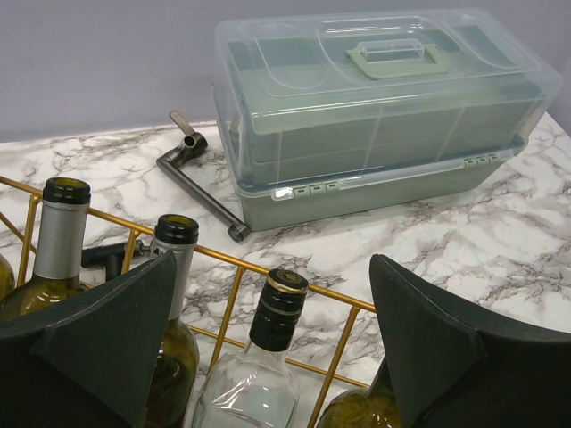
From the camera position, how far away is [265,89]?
0.362 meters

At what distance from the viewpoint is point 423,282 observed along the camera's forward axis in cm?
11.0

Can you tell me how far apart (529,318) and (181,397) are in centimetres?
45.8

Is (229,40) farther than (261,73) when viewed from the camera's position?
Yes

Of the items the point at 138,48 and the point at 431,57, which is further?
the point at 138,48

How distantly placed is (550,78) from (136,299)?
1.718 ft

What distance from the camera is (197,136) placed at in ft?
1.816

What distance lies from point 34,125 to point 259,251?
1.389ft

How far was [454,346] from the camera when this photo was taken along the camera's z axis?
7.5 cm

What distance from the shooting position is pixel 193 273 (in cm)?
46.2

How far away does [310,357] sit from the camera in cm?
41.5

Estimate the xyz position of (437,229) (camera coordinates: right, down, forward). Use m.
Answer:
(0.230, 0.017, 0.538)

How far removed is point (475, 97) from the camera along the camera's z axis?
40.0 cm

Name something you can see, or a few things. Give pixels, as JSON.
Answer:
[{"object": "clear bottle", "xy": [282, 308]}]

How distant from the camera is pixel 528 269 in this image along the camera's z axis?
51.2cm

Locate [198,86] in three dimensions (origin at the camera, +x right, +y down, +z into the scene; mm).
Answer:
(-148, -217, 574)

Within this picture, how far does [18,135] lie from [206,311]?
0.441m

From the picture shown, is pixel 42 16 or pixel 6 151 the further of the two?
pixel 6 151
